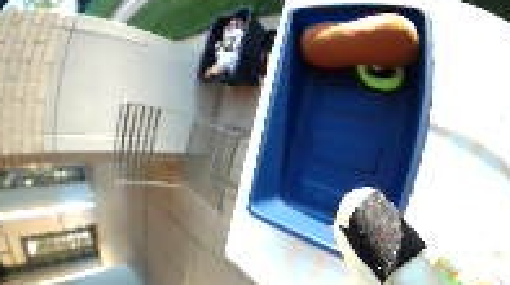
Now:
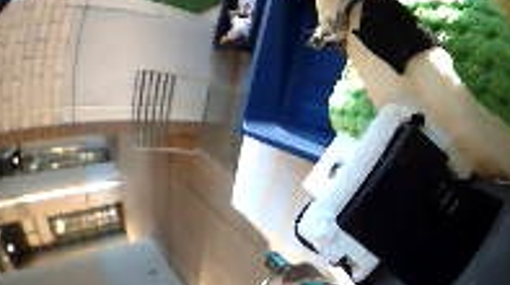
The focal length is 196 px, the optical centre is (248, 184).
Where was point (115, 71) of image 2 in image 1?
[98, 100]
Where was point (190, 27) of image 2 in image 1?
[174, 57]
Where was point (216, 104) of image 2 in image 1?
[198, 138]
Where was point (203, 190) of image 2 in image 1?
[182, 219]
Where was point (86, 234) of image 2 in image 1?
[59, 256]
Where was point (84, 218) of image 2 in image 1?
[56, 240]
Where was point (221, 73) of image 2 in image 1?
[204, 107]
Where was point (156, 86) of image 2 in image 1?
[140, 119]
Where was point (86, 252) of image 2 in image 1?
[61, 276]
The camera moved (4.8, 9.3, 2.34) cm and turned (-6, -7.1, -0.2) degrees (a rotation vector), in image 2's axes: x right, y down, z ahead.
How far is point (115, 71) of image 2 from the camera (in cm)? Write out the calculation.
Same point in image 1: (98, 100)
Lens distortion: too large to triangulate
Depth by eye ≈ 94.4 cm
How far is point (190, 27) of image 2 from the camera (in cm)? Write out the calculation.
Same point in image 1: (174, 57)
Lens distortion: too large to triangulate
Depth by eye ≈ 112.6 cm
